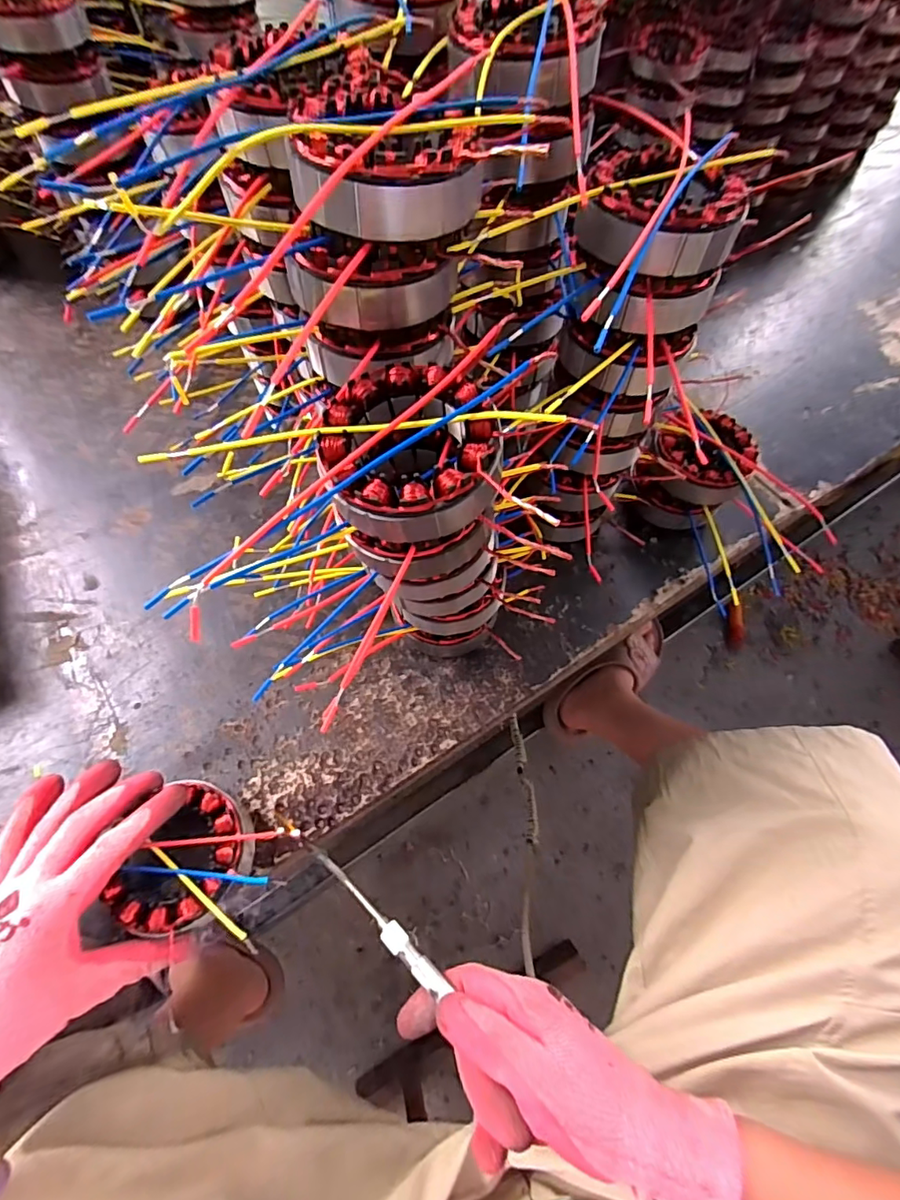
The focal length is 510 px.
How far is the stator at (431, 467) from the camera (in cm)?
24.3
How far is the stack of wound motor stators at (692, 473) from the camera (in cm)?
46.8
